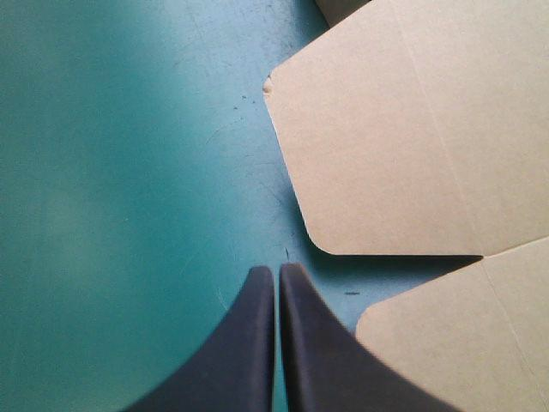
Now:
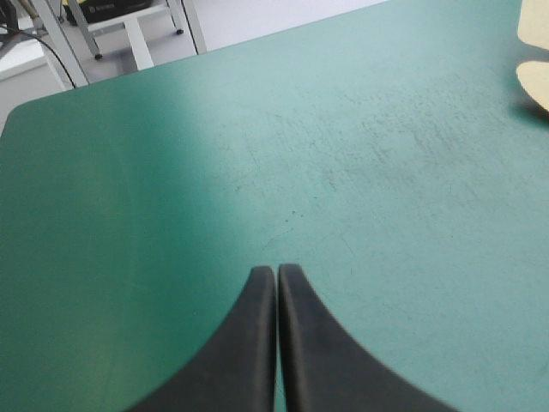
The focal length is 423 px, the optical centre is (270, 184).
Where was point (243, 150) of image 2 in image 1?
[181, 12]
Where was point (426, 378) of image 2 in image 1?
[382, 289]
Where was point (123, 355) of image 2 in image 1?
[44, 268]
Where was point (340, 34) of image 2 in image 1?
out of view
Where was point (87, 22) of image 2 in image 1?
out of view
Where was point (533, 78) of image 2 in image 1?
out of view
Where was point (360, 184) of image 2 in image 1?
hidden
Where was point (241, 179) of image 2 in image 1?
[180, 52]
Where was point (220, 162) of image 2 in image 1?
[152, 28]
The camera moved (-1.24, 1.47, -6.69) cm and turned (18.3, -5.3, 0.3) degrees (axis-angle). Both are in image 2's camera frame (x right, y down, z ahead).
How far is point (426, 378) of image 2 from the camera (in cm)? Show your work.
Match in image 1: (382, 289)
Lens distortion: small
With the camera's turn undone = (382, 289) rotated by (-18.3, 5.3, -0.3) degrees = (447, 457)
Parallax in y = 457 - 378 = 79 px
Pixels from centre = 457 - 184 = 273 px
Depth = (focal length * move down - pixels from centre * move ahead) / parallax = (423 * 1.47 - 273 * (-6.69)) / 79 = (621.81 - (-1826.37)) / 79 = 2448.18 / 79 = 31.0 cm
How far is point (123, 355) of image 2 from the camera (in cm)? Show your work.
Match in image 1: (44, 268)
Lens distortion: small
With the camera's turn undone = (44, 268) rotated by (-18.3, 5.3, -0.3) degrees = (69, 417)
Parallax in y = 417 - 355 = 62 px
Pixels from centre = 417 - 184 = 233 px
Depth = (focal length * move down - pixels from centre * move ahead) / parallax = (423 * 1.47 - 233 * (-6.69)) / 62 = (621.81 - (-1558.77)) / 62 = 2180.58 / 62 = 35.2 cm
